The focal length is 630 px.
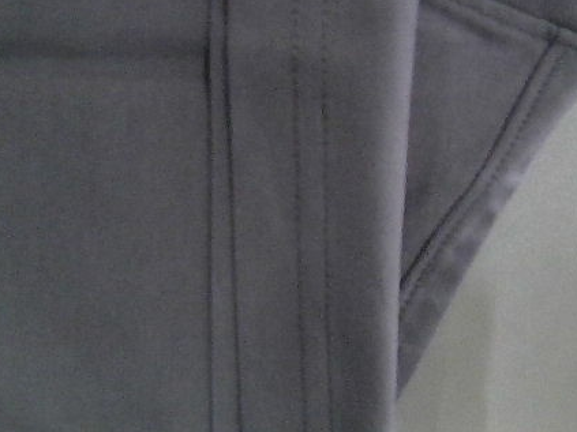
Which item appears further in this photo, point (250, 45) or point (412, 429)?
point (412, 429)

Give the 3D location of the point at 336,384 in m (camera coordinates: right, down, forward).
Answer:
(0.012, 0.041, 0.152)

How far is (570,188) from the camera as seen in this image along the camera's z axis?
0.526 ft

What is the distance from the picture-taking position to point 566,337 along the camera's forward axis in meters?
0.167

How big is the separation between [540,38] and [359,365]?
0.091m

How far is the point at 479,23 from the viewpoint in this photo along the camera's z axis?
0.148 m

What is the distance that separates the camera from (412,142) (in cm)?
15.0

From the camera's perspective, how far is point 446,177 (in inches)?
6.02

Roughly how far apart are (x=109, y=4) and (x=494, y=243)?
0.106m

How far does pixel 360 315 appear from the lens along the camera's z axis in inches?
5.88

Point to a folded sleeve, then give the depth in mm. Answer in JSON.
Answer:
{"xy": [89, 218], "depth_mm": 138}

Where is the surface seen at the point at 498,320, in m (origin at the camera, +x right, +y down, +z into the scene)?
(0.055, 0.027, 0.162)

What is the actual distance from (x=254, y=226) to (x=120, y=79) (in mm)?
43

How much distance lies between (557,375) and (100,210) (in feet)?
0.411

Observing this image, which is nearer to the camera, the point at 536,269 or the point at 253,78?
the point at 253,78

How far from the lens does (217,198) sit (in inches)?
5.59

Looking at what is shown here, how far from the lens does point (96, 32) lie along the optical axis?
0.434 ft

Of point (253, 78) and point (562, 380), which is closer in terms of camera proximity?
point (253, 78)
